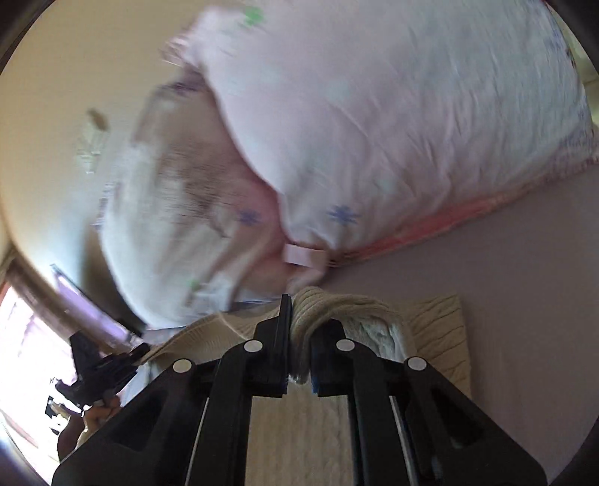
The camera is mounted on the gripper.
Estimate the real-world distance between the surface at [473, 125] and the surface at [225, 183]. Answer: Straight-line distance, the surface at [473, 125] to the surface at [225, 183]: 281 millimeters.
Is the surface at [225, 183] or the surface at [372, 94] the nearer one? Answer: From the camera's viewpoint, the closer of the surface at [225, 183] and the surface at [372, 94] is the surface at [372, 94].
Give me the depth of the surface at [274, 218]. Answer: The distance between the camera and the surface at [274, 218] comes out to 293 millimeters.
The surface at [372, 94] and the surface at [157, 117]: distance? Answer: The surface at [157, 117] lies at a distance from the surface at [372, 94] of about 273 millimeters.
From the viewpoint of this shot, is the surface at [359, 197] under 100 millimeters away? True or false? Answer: false
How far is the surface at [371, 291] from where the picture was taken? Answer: The surface at [371, 291] is at a depth of 206 millimeters.
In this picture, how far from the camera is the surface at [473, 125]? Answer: The camera is separated from the surface at [473, 125] by 129 millimeters.
